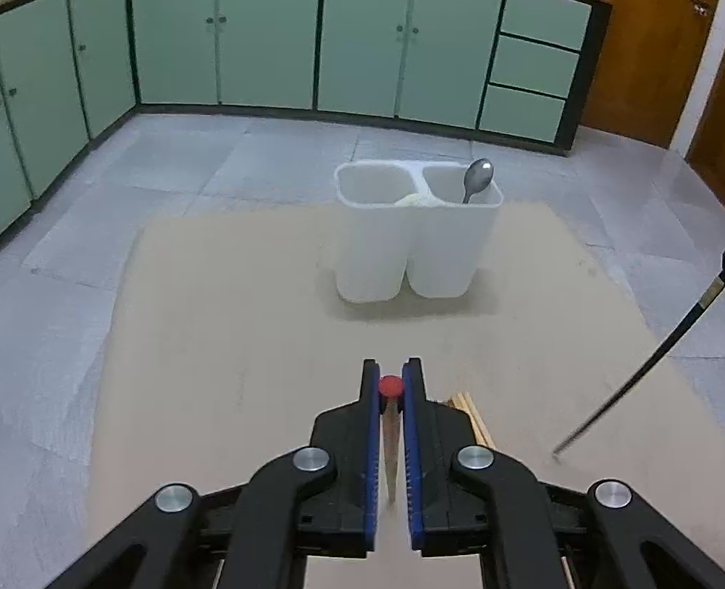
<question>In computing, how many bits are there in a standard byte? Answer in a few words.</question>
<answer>Eight bits</answer>
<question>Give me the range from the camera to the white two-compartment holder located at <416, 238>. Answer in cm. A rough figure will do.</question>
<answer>40cm</answer>
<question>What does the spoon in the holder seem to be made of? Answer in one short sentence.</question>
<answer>The spoon seems to be made of metal.</answer>
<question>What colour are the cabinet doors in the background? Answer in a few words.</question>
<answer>Pale green</answer>
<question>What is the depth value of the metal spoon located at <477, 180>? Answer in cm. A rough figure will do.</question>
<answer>41cm</answer>
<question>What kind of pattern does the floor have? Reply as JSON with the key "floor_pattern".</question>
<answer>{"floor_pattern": "large tiles with visible joint lines"}</answer>
